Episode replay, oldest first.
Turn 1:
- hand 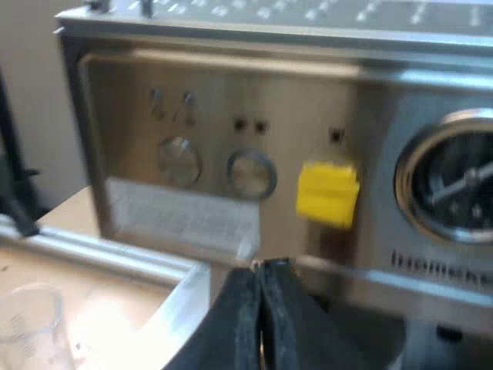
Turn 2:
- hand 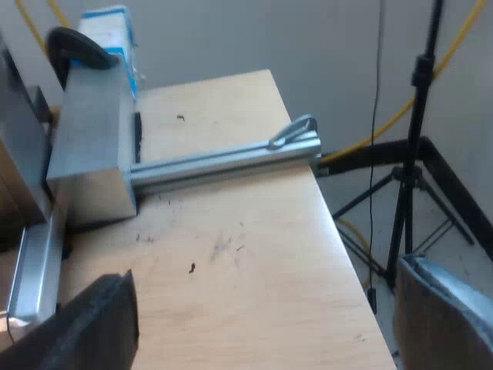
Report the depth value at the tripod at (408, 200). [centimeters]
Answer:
Roughly 108.1 cm
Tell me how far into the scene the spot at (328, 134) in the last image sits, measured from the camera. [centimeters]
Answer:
Roughly 143.9 cm
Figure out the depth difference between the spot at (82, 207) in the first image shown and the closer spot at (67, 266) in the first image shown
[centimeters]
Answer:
Roughly 12.3 cm
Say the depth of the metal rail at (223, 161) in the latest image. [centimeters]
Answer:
Roughly 59.0 cm
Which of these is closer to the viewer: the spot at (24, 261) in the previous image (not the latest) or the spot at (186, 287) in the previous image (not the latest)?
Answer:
The spot at (186, 287) in the previous image (not the latest)
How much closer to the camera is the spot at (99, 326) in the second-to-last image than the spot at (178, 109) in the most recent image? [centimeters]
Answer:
27.0 cm
